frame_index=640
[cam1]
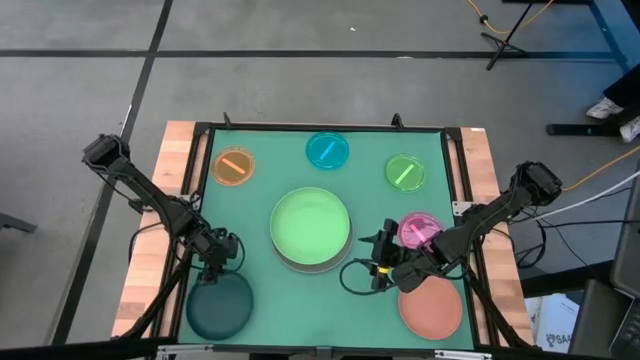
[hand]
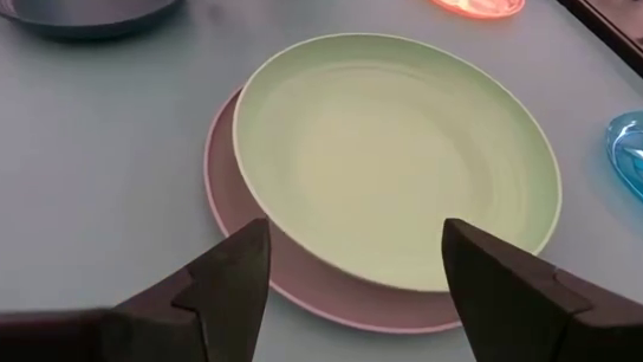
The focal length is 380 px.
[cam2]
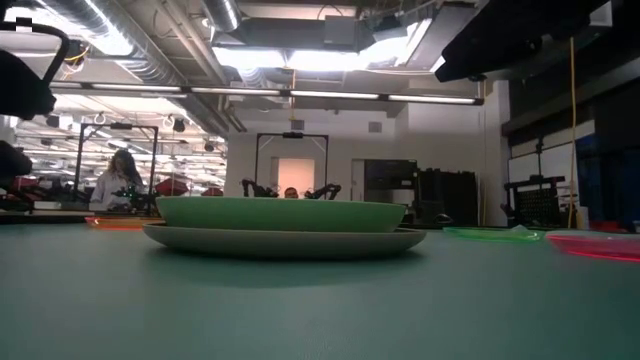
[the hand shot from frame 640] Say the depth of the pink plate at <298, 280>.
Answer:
23.9 cm
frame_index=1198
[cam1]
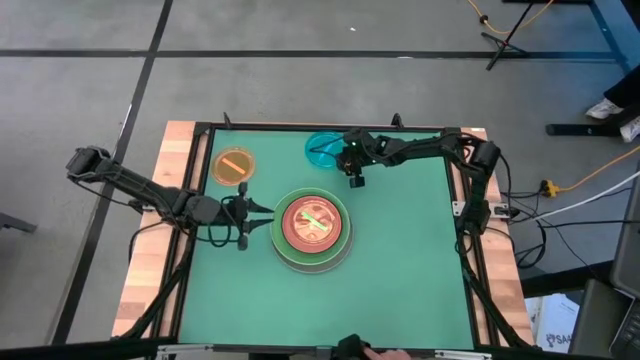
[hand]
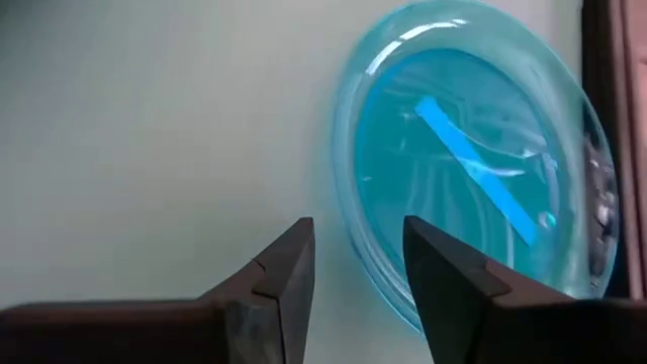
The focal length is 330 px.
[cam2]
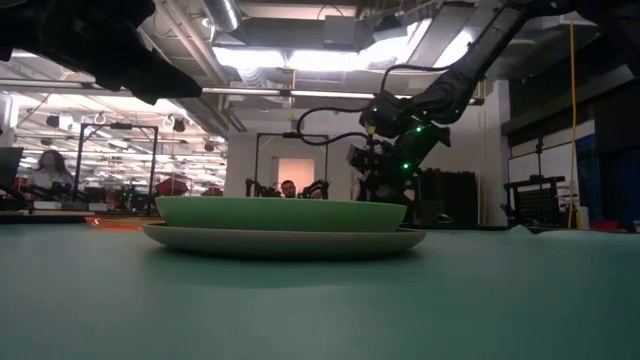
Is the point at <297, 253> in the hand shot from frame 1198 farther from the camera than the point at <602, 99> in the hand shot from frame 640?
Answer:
no
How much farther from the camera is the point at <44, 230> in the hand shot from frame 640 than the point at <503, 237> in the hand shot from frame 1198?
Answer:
9.9 cm
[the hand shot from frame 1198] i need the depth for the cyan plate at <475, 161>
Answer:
15.0 cm
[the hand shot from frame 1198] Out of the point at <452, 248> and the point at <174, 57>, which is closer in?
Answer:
the point at <452, 248>
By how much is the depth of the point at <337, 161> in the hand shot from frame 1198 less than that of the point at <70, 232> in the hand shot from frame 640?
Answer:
12.6 cm
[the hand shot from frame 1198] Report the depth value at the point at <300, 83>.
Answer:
12.3 cm
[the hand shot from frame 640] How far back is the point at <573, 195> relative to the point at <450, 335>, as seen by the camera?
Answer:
8.6 cm
